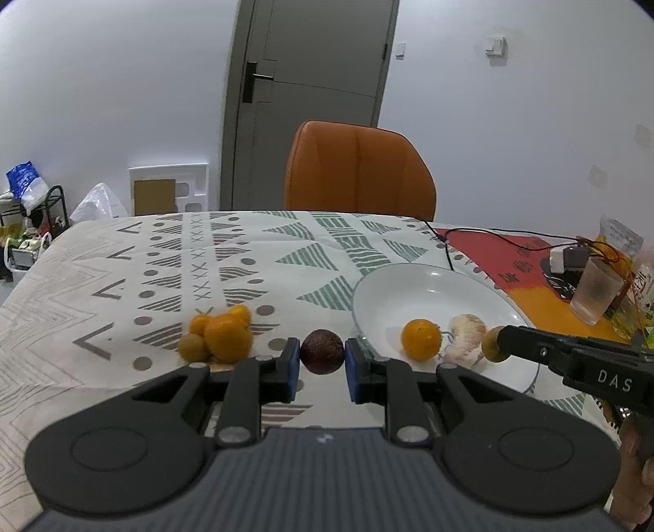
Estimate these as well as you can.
Query: Please compare the point at <401, 121> and the point at <477, 159> and say which is nearer to the camera.
Result: The point at <477, 159>.
Query: distance the point at <401, 121> and the point at <258, 60>
Answer in meters.
Result: 0.83 metres.
Query: Tell me by how much the point at <195, 188> is farther from the camera than the point at <434, 143>. Answer in meters.
Result: 0.29 metres.
Query: From this vantage point, how far off is the point at <258, 60>? Answer in meters.
Result: 1.29 metres.
